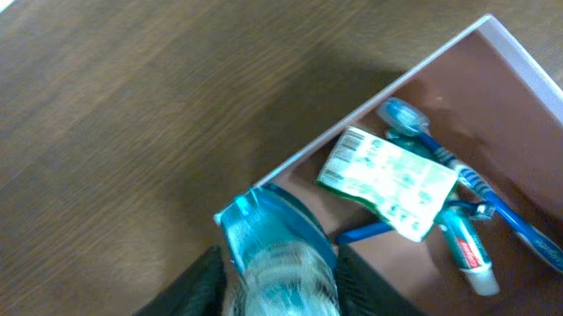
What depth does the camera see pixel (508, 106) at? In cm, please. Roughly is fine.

Approx. 18 cm

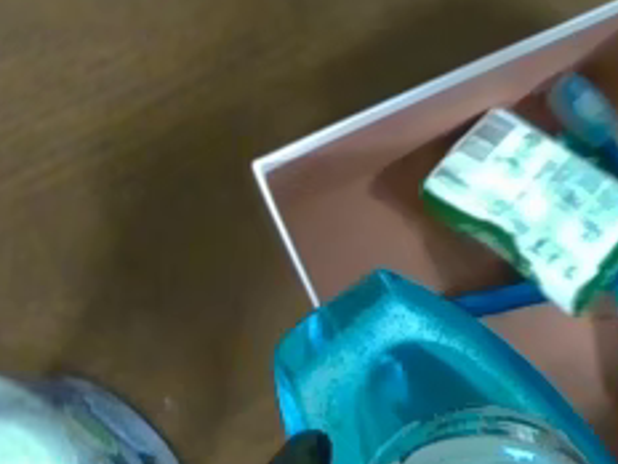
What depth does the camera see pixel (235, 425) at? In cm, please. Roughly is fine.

Approx. 39 cm

